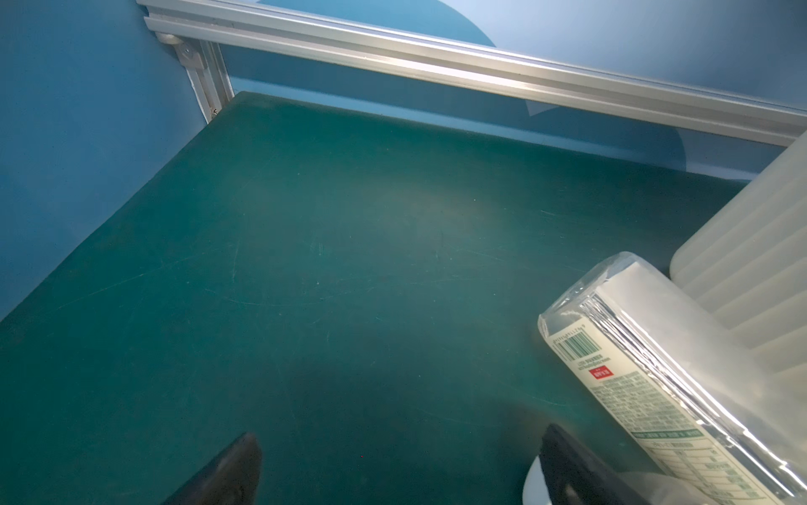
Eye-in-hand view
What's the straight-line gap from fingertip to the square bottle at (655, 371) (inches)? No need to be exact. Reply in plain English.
From the end effector fingertips to the square bottle at (655, 371) it is 5 inches.
